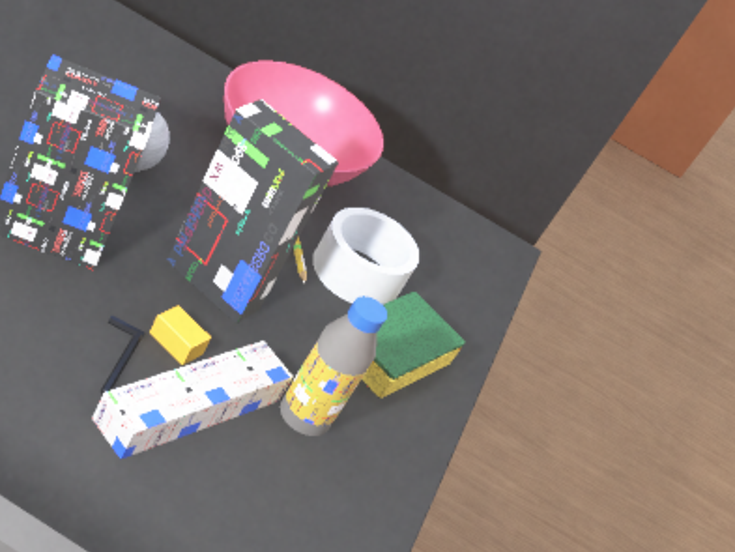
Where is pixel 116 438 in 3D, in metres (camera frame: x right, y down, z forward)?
(-0.200, 0.131, 1.042)

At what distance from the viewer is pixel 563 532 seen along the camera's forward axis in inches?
94.11

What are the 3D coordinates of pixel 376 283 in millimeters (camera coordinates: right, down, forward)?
(9, 7, 1301)

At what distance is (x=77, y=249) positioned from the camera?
1173 millimetres

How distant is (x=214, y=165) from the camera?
116.7 centimetres

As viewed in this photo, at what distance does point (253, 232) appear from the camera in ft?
3.839

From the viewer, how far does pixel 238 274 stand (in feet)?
3.927

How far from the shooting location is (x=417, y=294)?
4.319 feet

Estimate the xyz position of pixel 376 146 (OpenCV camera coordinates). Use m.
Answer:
(0.010, -0.139, 1.434)

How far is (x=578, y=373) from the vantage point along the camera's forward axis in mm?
2749

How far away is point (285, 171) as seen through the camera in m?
1.126

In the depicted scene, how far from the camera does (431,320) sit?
1295mm
